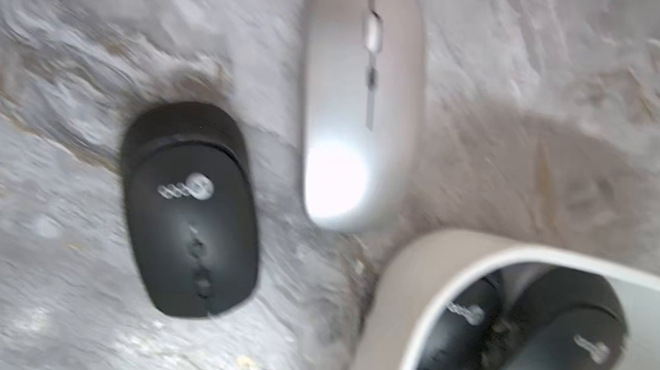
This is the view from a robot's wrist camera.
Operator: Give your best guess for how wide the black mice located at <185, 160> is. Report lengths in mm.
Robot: Roughly 54 millimeters.
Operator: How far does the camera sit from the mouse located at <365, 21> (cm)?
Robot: That's 18.9 centimeters.
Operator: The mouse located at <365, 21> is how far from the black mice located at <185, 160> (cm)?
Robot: 9.5 centimeters or so.
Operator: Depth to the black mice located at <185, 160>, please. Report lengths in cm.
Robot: Roughly 18.2 centimeters.
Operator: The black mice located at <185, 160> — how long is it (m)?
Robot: Somewhere around 0.094 meters.
